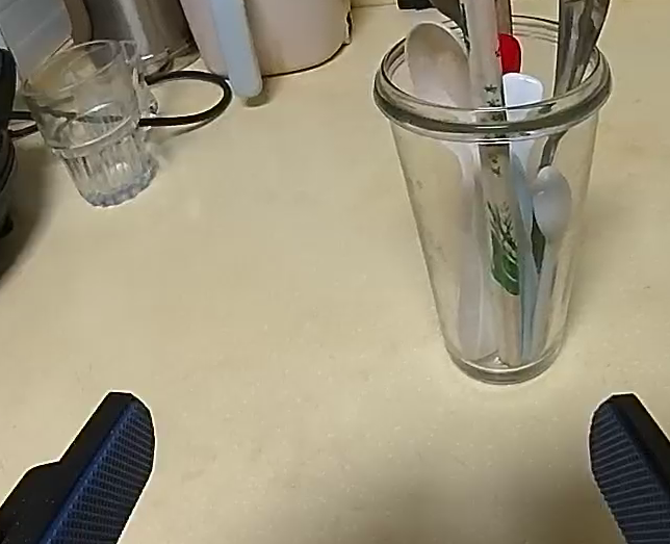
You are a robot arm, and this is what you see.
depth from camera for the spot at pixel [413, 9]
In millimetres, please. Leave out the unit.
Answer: 662
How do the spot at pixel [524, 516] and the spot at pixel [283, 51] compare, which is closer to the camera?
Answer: spot at pixel [524, 516]
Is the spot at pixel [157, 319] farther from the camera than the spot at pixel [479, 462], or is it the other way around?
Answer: spot at pixel [157, 319]
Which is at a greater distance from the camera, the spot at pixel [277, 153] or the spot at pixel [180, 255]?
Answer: spot at pixel [277, 153]
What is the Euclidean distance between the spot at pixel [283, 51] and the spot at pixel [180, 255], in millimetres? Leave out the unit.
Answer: 261
